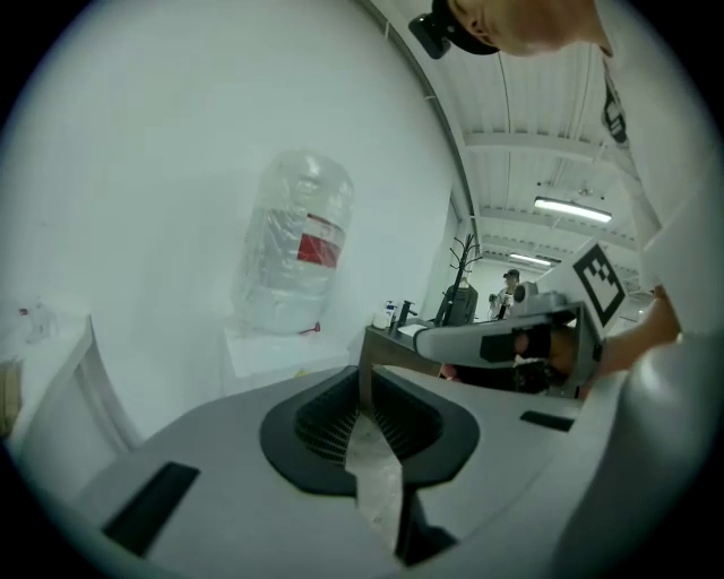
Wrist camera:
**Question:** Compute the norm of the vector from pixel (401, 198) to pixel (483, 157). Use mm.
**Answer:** Around 1752 millimeters, point to point.

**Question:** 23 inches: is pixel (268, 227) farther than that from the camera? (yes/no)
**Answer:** No

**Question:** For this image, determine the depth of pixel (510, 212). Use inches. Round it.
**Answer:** Estimated at 96 inches.

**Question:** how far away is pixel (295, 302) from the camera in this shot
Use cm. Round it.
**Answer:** That's 36 centimeters.

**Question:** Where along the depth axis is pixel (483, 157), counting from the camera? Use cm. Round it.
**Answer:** Roughly 157 centimeters from the viewpoint.

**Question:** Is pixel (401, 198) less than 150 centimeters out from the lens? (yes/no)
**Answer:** Yes

